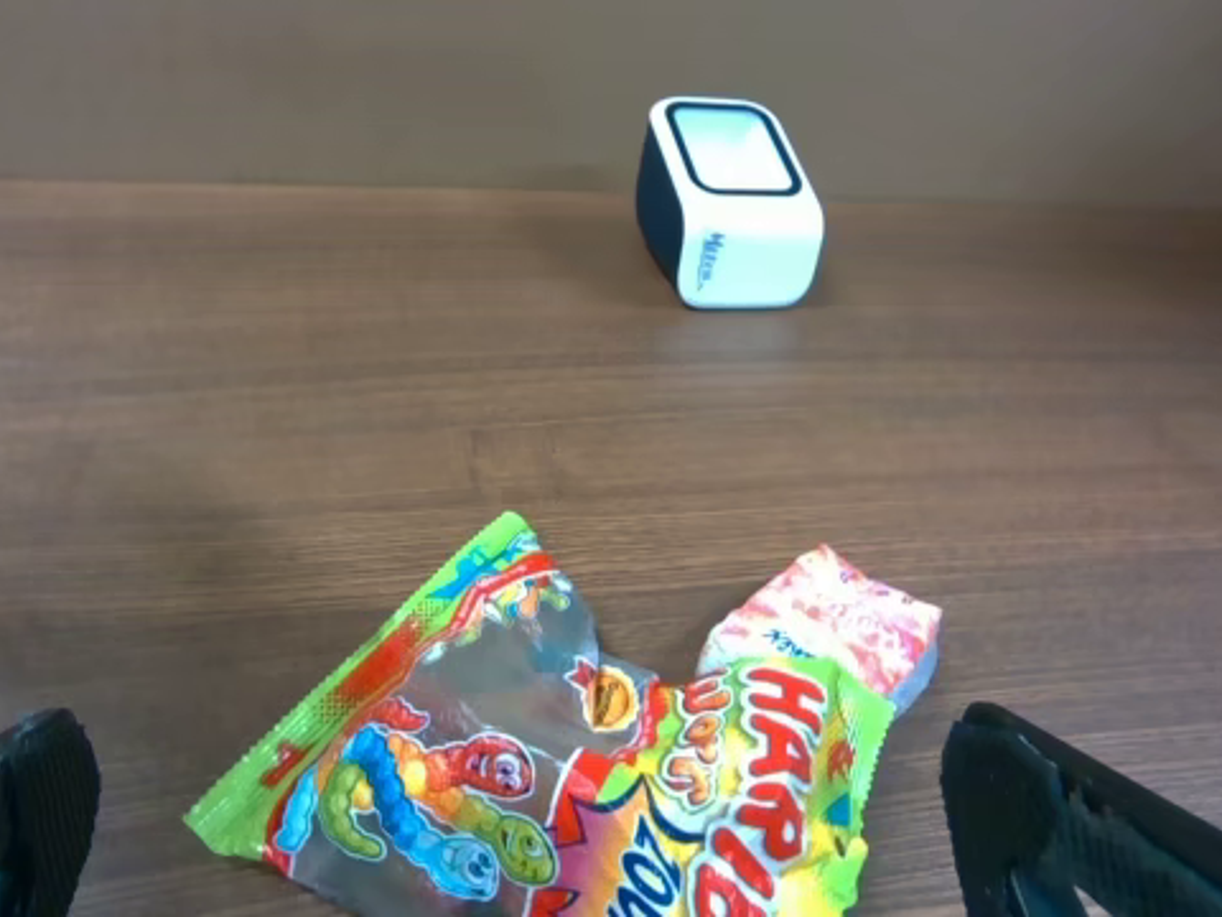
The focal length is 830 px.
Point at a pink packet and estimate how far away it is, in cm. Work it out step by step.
Position in the image: (828, 625)
Edges: (744, 604), (938, 647)
Size in pixels = √((938 - 744)² + (647 - 604)²) = 199 px
Physical size ≈ 6.5 cm
Depth = focal length × physical size / size in pixels = 830 × 6.5 / 199 = 27.1 cm
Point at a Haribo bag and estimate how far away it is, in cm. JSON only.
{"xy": [765, 790], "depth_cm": 20.2}
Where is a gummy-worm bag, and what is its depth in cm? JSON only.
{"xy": [434, 765], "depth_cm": 20.7}
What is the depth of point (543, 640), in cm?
26.0
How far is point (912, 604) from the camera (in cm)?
28.6
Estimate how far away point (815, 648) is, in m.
0.266
